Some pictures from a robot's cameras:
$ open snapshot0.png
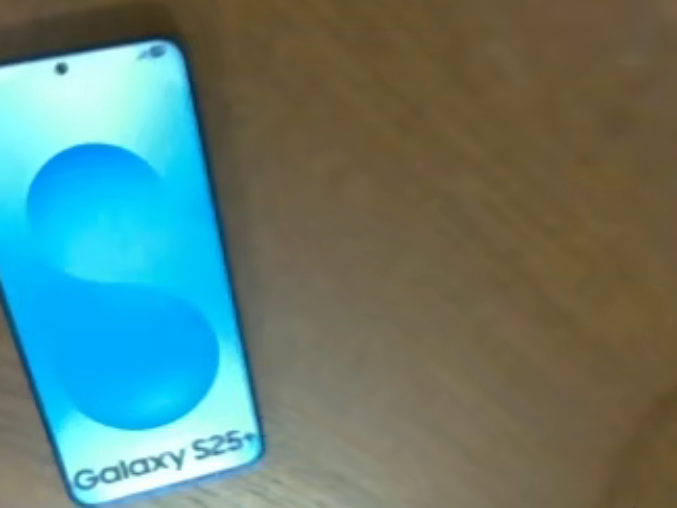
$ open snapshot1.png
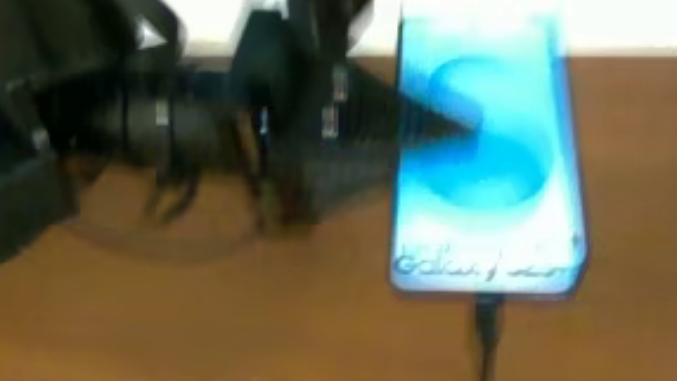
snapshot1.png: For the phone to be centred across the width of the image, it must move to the left.
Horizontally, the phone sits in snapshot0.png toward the left.
